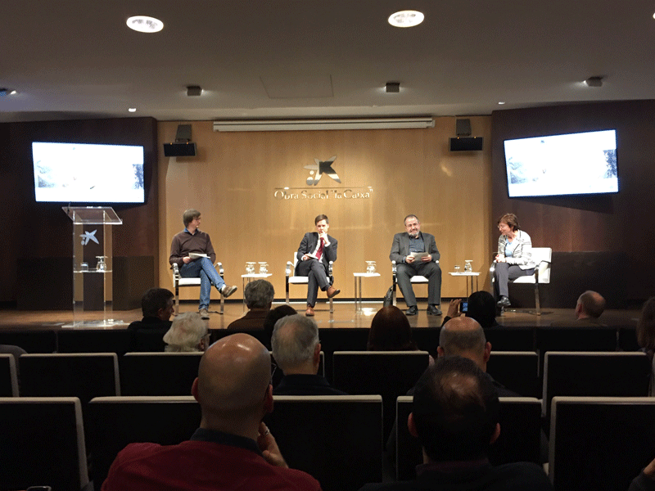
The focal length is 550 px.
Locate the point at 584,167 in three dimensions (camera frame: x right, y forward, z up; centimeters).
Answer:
(349, 743, 106)

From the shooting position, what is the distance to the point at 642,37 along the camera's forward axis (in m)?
4.31

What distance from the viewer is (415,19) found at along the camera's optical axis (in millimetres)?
3928

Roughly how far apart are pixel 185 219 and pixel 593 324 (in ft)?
16.2

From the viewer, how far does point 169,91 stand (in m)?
5.75

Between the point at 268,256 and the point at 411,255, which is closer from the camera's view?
the point at 411,255

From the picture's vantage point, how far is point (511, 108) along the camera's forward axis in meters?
7.98

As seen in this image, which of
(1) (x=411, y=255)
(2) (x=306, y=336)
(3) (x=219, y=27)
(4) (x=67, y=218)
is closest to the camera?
(2) (x=306, y=336)

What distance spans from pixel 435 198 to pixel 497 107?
1.60 meters

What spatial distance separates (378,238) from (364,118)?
1875mm

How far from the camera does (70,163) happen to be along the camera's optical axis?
798 centimetres

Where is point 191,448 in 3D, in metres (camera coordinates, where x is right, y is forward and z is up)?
(-0.26, 1.03, -0.38)

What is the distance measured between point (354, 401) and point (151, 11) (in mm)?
3299

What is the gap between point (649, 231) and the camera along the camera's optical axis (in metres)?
7.54

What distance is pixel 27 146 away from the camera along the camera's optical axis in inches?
323

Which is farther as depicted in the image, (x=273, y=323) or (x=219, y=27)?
(x=219, y=27)

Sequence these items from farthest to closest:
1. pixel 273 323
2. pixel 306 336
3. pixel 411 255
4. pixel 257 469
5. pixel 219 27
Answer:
pixel 411 255, pixel 219 27, pixel 273 323, pixel 306 336, pixel 257 469

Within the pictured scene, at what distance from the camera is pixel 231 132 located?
28.3 ft

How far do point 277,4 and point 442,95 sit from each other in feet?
9.35

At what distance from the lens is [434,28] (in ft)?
13.5

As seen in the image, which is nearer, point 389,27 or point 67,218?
point 389,27

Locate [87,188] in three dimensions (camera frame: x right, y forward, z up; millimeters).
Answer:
(-3520, 8016, 834)

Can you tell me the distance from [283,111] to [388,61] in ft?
11.6
